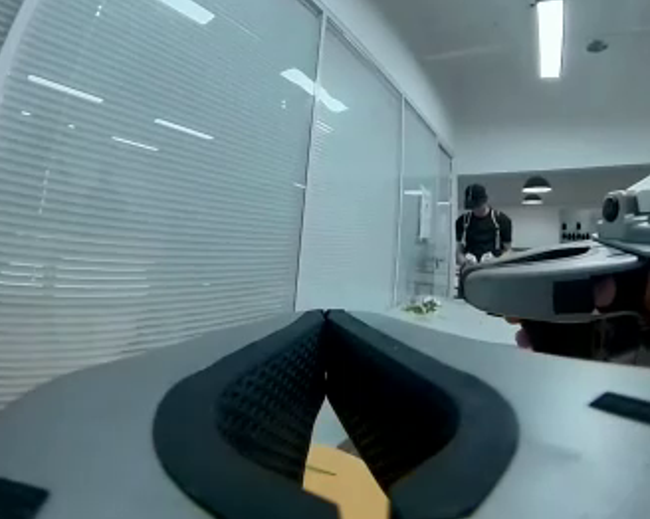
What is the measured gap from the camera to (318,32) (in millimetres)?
1261

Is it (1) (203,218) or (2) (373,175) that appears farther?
(2) (373,175)

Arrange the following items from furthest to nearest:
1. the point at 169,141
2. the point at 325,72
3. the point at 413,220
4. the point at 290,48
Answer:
the point at 413,220, the point at 325,72, the point at 290,48, the point at 169,141

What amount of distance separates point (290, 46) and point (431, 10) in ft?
7.72

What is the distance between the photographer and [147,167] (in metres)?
0.76

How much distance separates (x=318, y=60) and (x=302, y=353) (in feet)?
5.18

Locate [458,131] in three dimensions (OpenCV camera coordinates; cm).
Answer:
(190.5, -170.2, 368.8)

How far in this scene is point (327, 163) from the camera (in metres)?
1.47

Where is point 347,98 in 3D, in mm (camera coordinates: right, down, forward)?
(137, -928, 1548)

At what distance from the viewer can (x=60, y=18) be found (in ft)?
1.46

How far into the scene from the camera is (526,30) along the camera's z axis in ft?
7.51

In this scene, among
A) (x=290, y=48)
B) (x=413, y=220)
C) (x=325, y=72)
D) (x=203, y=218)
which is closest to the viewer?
(x=203, y=218)

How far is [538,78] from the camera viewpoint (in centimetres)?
296.3

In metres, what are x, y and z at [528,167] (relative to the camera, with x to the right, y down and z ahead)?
(2.736, -1.081, 3.411)

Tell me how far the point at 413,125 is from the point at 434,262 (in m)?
1.47

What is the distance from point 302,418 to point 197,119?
996 mm

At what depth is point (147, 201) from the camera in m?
0.79

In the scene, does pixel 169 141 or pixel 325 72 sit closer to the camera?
pixel 169 141

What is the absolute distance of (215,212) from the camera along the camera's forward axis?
982 millimetres

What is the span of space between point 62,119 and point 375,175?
170.5 cm

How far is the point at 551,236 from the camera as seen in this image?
5006mm

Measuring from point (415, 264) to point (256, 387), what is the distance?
8.741ft

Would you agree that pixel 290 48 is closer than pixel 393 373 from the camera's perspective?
No
